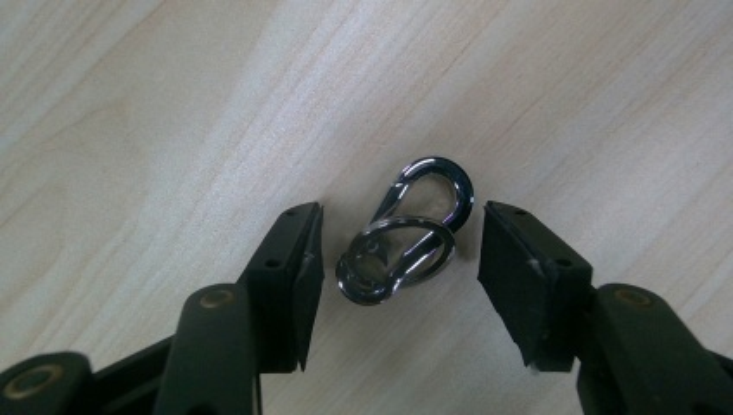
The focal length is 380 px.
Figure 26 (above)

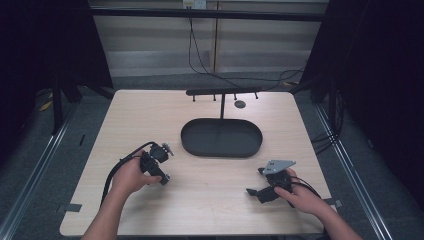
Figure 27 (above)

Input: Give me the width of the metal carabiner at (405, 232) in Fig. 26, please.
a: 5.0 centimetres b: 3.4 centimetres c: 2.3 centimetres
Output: c
